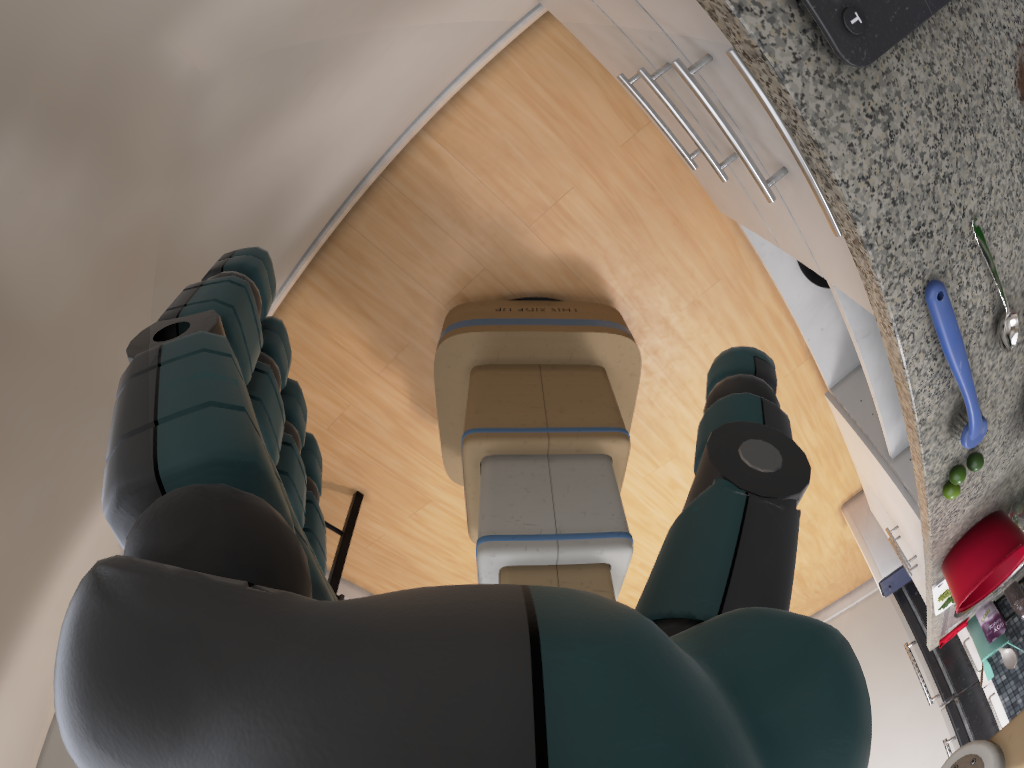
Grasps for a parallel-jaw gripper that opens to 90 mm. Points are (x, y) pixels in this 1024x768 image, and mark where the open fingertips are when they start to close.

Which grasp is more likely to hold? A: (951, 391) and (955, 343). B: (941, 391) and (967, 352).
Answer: B

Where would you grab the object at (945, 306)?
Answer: [[937, 396], [972, 357]]

